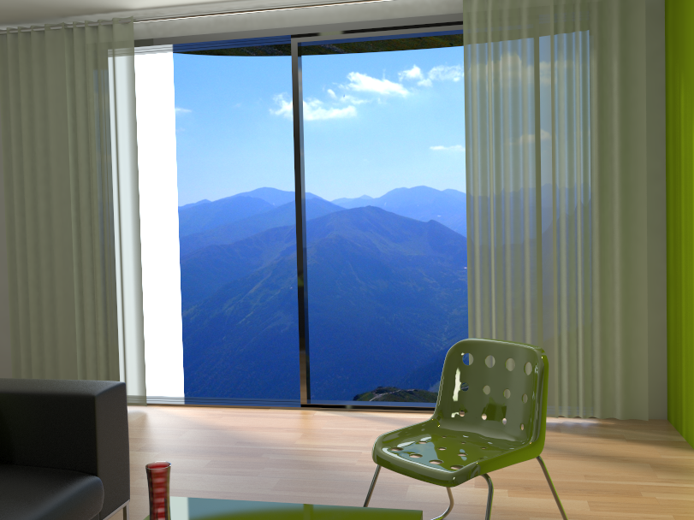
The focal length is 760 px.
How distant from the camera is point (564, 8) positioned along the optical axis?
14.5 feet

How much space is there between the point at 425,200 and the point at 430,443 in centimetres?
838

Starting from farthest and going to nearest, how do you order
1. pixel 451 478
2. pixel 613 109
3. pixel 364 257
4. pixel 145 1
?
pixel 364 257 > pixel 145 1 > pixel 613 109 > pixel 451 478

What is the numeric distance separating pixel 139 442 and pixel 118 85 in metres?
2.30

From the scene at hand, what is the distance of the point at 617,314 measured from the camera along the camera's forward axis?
4.46 m

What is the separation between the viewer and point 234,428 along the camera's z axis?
452 cm

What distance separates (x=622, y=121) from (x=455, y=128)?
6506mm

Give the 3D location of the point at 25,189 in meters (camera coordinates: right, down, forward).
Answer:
(-2.19, -0.48, 5.11)

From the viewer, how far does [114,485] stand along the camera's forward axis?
2820 millimetres

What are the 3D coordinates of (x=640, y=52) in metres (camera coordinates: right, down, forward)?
(1.67, -1.18, 4.35)

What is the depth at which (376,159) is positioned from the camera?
1101 centimetres

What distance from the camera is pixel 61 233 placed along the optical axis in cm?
509

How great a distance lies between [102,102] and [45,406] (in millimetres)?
2800

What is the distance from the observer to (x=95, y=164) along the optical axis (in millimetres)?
5028

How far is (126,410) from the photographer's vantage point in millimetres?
2923

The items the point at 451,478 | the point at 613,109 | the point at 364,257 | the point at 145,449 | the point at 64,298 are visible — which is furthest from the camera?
the point at 364,257

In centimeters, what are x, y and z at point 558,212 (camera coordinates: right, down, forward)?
(125, -28, 453)

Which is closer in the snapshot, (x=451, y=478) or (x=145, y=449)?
(x=451, y=478)

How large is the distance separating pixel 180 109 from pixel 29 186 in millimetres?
5783

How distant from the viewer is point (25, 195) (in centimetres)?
511

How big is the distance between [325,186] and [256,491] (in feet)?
26.0

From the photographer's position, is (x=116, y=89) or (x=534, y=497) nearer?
(x=534, y=497)

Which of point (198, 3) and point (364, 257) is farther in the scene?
point (364, 257)
